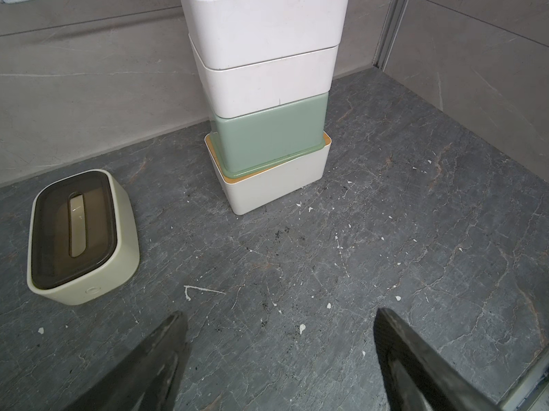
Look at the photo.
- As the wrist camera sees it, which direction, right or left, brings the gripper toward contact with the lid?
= left
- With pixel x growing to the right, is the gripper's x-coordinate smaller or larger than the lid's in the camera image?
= larger
